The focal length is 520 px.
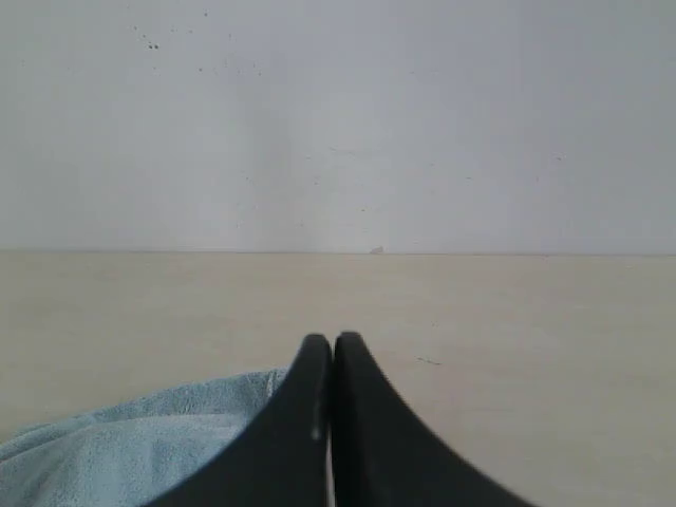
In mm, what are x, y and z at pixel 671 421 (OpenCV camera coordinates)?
(243, 139, 381)

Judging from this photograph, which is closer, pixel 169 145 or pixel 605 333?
pixel 605 333

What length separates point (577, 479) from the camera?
0.347 metres

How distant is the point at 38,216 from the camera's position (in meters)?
0.911

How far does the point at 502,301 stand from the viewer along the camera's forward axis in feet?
1.891

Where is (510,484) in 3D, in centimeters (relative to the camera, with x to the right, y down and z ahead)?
(11.6, 16.9, 35.0)

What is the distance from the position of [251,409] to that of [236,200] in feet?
1.288

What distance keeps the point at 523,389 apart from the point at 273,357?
24.2 cm

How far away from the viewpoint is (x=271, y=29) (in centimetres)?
63.8

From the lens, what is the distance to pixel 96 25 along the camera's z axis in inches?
27.85

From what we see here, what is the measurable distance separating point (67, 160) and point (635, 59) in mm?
790

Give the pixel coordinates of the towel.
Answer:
(128, 445)

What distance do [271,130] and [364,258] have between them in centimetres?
22.1

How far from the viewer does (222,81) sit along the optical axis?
0.689m

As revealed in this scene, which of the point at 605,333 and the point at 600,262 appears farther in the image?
the point at 600,262

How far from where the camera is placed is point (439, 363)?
1.593ft

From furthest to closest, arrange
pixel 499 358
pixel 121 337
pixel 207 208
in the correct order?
1. pixel 207 208
2. pixel 121 337
3. pixel 499 358

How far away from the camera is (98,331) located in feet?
2.127
